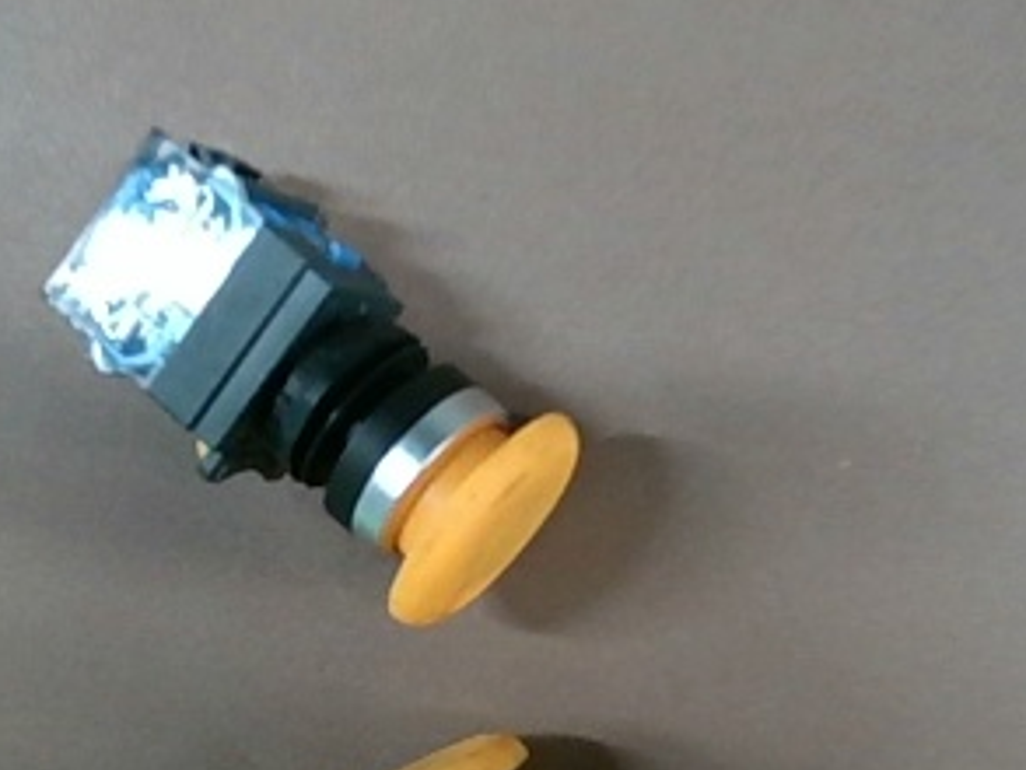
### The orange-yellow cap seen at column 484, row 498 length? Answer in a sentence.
From one end to the other, the orange-yellow cap seen at column 484, row 498 is roughly 3.5 cm.

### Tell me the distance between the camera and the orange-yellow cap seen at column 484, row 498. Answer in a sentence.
Looking through the camera, the orange-yellow cap seen at column 484, row 498 is about 18.4 cm away.

